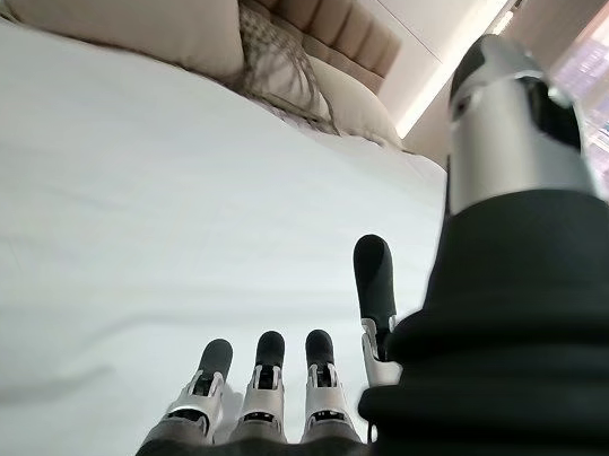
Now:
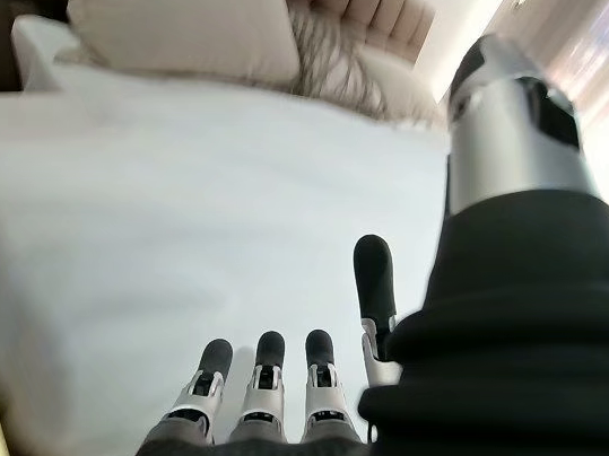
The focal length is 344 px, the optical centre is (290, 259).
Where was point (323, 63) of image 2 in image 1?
[268, 63]
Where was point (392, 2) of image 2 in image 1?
[356, 27]
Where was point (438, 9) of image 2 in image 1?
[405, 43]
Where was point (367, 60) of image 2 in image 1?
[319, 73]
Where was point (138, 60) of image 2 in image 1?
[56, 18]
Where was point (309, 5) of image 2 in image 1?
[268, 14]
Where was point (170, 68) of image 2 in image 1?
[92, 33]
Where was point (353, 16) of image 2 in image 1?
[313, 33]
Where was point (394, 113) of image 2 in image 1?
[341, 127]
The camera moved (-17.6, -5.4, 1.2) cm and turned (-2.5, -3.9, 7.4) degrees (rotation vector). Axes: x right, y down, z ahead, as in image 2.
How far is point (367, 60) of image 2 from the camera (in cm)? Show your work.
Match in image 1: (319, 73)
Lens distortion: small
Without the rotation = (319, 73) rotated by (2.5, 3.9, -7.4) degrees = (318, 48)
Shift in x = 318 − 367 = -49 px
Pixels from centre = 318 − 290 = 28 px
Depth = (focal length × move right − pixels from centre × move ahead) ÷ shift = (344 × (-17.6) − 28 × 1.2) ÷ (-49) = (-6054.4 − 33.6) ÷ (-49) = -6088 ÷ (-49) = 124.2 cm
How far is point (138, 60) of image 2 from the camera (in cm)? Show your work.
Match in image 1: (56, 18)
Lens distortion: small
Without the rotation = (56, 18) rotated by (2.5, 3.9, -7.4) degrees = (54, 37)
Shift in x = 54 − 138 = -84 px
Pixels from centre = 54 − 290 = -236 px
Depth = (focal length × move right − pixels from centre × move ahead) ÷ shift = (344 × (-17.6) − (-236) × 1.2) ÷ (-84) = (-6054.4 − (-283.2)) ÷ (-84) = -5771.2 ÷ (-84) = 68.7 cm
